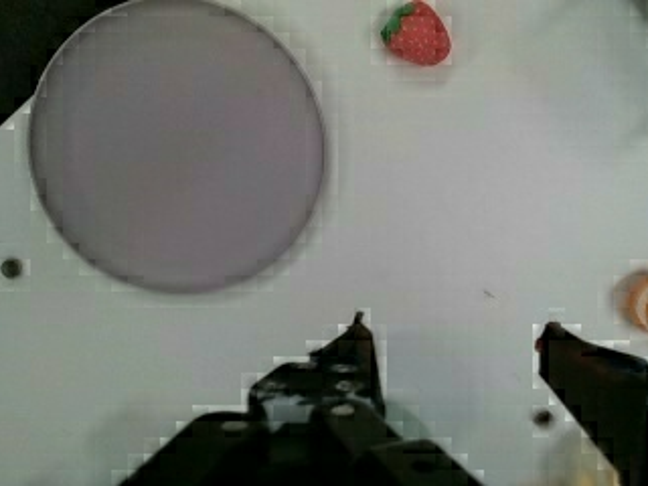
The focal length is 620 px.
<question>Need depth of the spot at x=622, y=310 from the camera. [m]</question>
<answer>about 0.520 m</answer>
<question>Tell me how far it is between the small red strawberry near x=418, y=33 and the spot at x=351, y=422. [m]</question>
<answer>about 0.459 m</answer>
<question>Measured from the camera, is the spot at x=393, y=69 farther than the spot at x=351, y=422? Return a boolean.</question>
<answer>true</answer>
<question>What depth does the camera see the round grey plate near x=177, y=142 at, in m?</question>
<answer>about 0.489 m</answer>
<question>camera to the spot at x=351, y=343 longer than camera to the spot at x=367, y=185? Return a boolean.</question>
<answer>false</answer>
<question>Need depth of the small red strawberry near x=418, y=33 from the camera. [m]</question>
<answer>about 0.511 m</answer>
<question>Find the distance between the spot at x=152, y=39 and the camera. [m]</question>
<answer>about 0.478 m</answer>
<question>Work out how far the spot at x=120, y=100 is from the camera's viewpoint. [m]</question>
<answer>about 0.481 m</answer>
